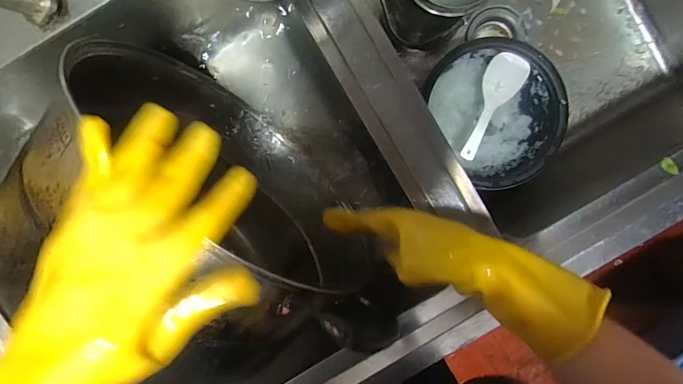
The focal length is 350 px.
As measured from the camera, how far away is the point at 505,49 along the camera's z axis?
55.4cm

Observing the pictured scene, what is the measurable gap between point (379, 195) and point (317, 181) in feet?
0.35

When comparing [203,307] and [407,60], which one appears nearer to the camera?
[203,307]

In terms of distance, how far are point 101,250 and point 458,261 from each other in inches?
11.19

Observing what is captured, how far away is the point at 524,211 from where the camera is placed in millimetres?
607

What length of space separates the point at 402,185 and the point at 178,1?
0.44 metres

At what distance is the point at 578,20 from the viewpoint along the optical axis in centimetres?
64.4

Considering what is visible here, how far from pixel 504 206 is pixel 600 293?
384 millimetres

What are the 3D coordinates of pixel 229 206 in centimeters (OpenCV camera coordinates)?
(-7.7, 1.0, 24.4)

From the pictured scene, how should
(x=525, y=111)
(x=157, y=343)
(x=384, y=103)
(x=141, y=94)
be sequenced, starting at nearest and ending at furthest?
1. (x=157, y=343)
2. (x=384, y=103)
3. (x=141, y=94)
4. (x=525, y=111)

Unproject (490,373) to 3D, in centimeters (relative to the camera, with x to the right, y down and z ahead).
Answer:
(55.3, 67.2, 131.2)

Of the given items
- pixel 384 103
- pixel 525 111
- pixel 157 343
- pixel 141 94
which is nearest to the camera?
pixel 157 343

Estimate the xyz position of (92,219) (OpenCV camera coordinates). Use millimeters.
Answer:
(-150, 17, 214)

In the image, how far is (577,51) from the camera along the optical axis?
2.148 feet

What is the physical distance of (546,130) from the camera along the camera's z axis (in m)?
0.58

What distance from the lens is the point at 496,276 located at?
317mm

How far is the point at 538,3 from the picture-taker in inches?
25.65

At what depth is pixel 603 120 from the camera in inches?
26.73

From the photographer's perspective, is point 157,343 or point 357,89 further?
point 357,89

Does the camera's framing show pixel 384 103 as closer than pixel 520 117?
Yes

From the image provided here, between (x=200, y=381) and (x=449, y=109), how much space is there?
0.55 metres

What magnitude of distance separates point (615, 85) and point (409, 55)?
1.292ft

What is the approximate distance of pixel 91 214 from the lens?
21.5 cm
